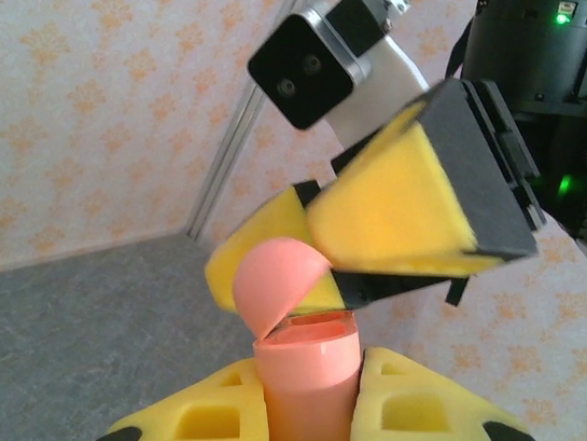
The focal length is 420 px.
Prompt: Distance from camera to the spot at (63, 236) minus distance to the spot at (316, 301): what is it? Answer in a sentence.
Response: The additional distance from the camera to the spot at (63, 236), beyond the spot at (316, 301), is 55.2cm.

Prompt: Distance from camera to the spot at (281, 13) minus distance to the spot at (219, 265): what is it? Answer in a sentence.
Response: The additional distance from the camera to the spot at (281, 13), beyond the spot at (219, 265), is 66.4cm.

Prompt: Distance from camera to the spot at (259, 155) minus distance to the spot at (381, 37): what is it? Answer in a sentence.
Response: The additional distance from the camera to the spot at (259, 155), beyond the spot at (381, 37), is 74.0cm.

Prompt: Compute the depth of the spot at (7, 418) in camera coordinates. Answer in a sentence.
Response: The depth of the spot at (7, 418) is 48.0cm.

